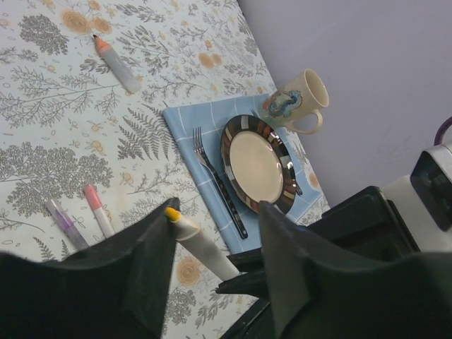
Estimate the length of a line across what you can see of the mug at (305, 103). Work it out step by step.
Actual size ≈ 13.9 cm
Opposite edges: (275, 126), (326, 89)
Size in pixels = √((326 - 275)² + (126 - 89)²) = 63 px
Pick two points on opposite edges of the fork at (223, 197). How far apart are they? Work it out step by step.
Actual size ≈ 20.8 cm
Opposite edges: (193, 130), (241, 237)
Size in pixels = √((241 - 193)² + (237 - 130)²) = 117 px
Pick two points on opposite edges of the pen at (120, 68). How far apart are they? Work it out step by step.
Actual size ≈ 10.4 cm
Opposite edges: (94, 34), (137, 91)
Size in pixels = √((137 - 94)² + (91 - 34)²) = 71 px
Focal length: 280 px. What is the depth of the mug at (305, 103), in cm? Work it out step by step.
Depth = focal length × actual size / size in pixels = 280 × 13.9 / 63 = 61.8 cm
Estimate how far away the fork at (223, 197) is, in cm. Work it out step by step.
Depth = focal length × actual size / size in pixels = 280 × 20.8 / 117 = 49.8 cm
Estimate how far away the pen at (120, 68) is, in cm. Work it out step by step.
Depth = focal length × actual size / size in pixels = 280 × 10.4 / 71 = 41.0 cm
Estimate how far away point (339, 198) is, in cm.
78.0
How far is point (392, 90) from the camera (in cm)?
64.1
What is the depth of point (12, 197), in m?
0.294
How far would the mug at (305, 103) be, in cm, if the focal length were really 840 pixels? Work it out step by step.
Depth = focal length × actual size / size in pixels = 840 × 13.9 / 63 = 185.3 cm
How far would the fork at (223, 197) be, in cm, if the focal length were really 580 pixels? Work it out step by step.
Depth = focal length × actual size / size in pixels = 580 × 20.8 / 117 = 103.1 cm
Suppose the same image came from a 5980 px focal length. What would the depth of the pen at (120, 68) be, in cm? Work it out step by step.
Depth = focal length × actual size / size in pixels = 5980 × 10.4 / 71 = 875.9 cm
